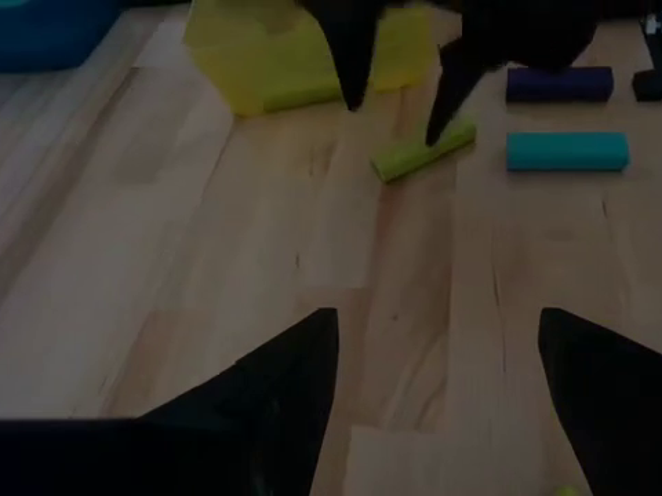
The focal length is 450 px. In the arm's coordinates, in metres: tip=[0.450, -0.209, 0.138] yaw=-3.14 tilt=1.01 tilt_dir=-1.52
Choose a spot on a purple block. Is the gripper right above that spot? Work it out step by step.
Purple block: pixel (584, 83)
Spot straight below the gripper: (442, 456)
Error right in the image ≈ 0.119 m
Error up in the image ≈ 0.247 m
Image right, in the arm's axes = (cos(yaw), sin(yaw)) = (cos(-3.14), sin(-3.14)) = (-1.000, -0.002)
Image up, in the arm's axes = (-sin(yaw), cos(yaw)) = (0.002, -1.000)
Move = error right · image right + error up · image up = 0.119 · (-1.000, -0.002) + 0.247 · (0.002, -1.000) = (-0.119, -0.247) m
New position = tip + move = (0.450, -0.209) + (-0.119, -0.247) = (0.331, -0.456) m
Length of the move = √((-0.119)² + (-0.247)²) = 0.274 m
Lined up (within 0.02 m)? 0.274 ≥ 0.02, so no
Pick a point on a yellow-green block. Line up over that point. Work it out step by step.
Yellow-green block: pixel (410, 156)
Spot straight below the gripper: (442, 456)
Error right in the image ≈ -0.011 m
Error up in the image ≈ 0.188 m
Image right, in the arm's axes = (cos(yaw), sin(yaw)) = (cos(-3.14), sin(-3.14)) = (-1.000, -0.002)
Image up, in the arm's axes = (-sin(yaw), cos(yaw)) = (0.002, -1.000)
Move = error right · image right + error up · image up = -0.011 · (-1.000, -0.002) + 0.188 · (0.002, -1.000) = (0.011, -0.188) m
New position = tip + move = (0.450, -0.209) + (0.011, -0.188) = (0.461, -0.397) m
Length of the move = √(0.011² + (-0.188)²) = 0.188 m
Lined up before moving (within 0.02 m)? 0.188 ≥ 0.02, so no
